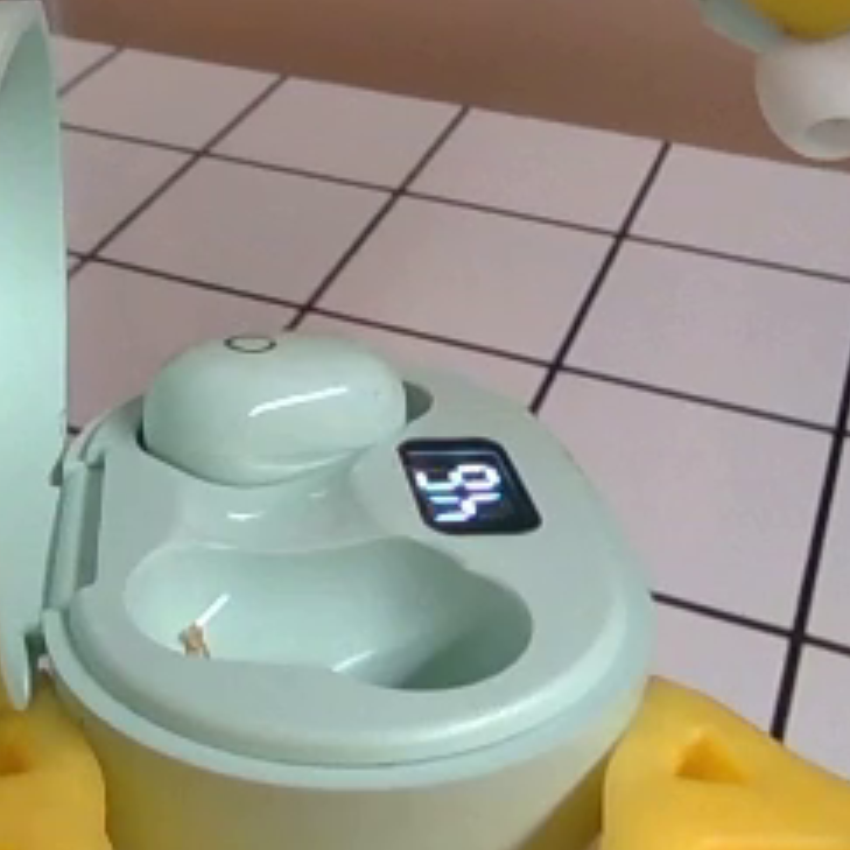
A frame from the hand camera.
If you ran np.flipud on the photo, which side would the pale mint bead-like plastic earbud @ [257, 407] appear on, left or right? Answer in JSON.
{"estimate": "left"}
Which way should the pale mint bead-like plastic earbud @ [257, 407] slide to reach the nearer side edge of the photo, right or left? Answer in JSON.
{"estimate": "left"}
